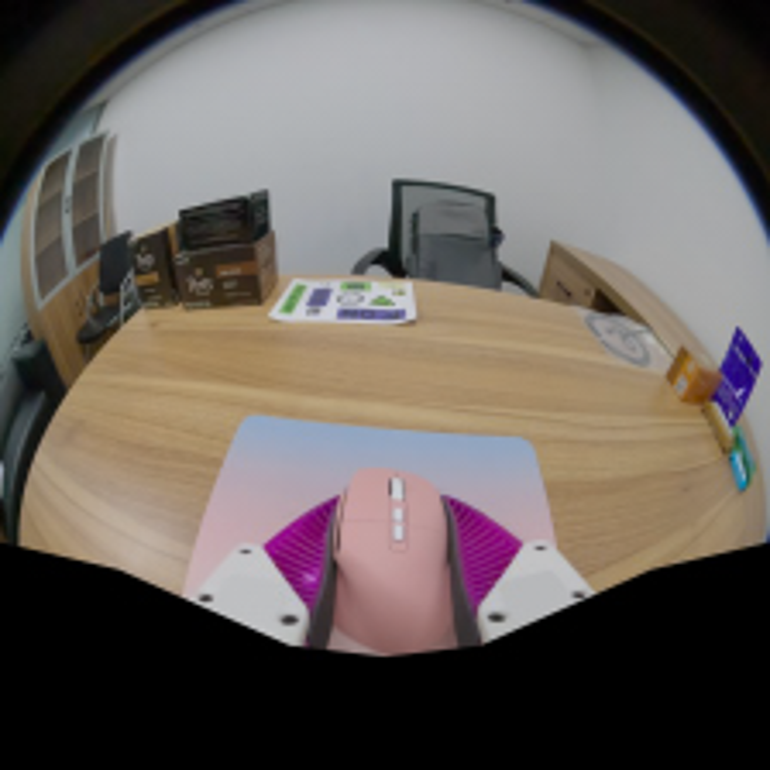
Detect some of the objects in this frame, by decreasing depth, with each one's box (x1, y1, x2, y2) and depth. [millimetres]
black mesh office chair: [354, 179, 536, 296]; 951 mm
wooden cabinet: [540, 241, 715, 368]; 884 mm
white sticker sheet: [574, 306, 674, 371]; 432 mm
white sticker sheet: [268, 278, 416, 323]; 431 mm
brown cardboard box: [175, 230, 278, 309]; 382 mm
brown cardboard box: [131, 227, 179, 309]; 345 mm
black box: [179, 189, 272, 251]; 334 mm
blue pink mouse pad: [186, 416, 557, 598]; 209 mm

